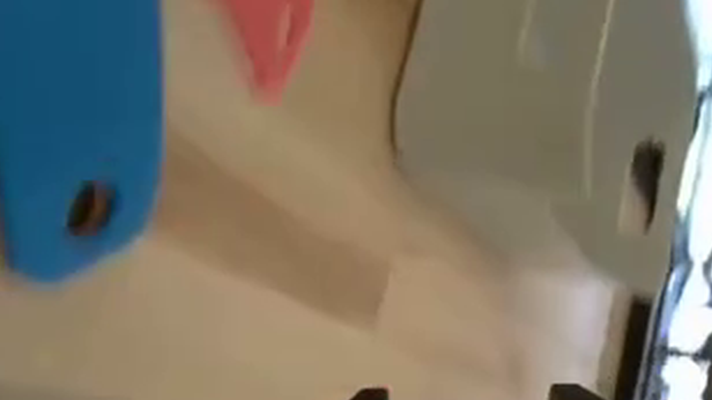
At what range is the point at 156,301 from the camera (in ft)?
0.71

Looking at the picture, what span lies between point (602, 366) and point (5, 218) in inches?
28.12

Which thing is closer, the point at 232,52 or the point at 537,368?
the point at 232,52

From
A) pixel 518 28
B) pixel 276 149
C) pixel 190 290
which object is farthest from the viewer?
pixel 518 28

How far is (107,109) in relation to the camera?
0.12 m

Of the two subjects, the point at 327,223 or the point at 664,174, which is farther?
the point at 664,174

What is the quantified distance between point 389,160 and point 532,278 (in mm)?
232

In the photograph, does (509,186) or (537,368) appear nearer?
(509,186)

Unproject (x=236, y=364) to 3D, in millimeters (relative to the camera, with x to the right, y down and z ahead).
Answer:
(-39, 55, 248)

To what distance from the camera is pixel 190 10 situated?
0.22 metres

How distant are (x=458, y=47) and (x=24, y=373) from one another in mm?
207

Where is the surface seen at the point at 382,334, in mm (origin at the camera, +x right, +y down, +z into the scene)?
(12, 61, 334)

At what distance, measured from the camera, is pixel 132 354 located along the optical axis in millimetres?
208

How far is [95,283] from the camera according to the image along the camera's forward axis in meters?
0.20

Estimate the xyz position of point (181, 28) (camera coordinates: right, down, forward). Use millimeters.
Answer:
(-48, -47, 219)

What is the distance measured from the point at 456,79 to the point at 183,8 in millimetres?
124

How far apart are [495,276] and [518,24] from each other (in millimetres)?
196

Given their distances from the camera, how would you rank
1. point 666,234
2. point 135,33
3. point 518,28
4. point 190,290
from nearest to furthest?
point 135,33
point 190,290
point 518,28
point 666,234

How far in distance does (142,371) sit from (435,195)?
18.9 centimetres

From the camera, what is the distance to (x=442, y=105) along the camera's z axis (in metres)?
0.31

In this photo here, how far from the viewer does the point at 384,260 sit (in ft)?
1.09

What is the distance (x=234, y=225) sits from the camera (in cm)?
24.3

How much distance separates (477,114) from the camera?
0.29m
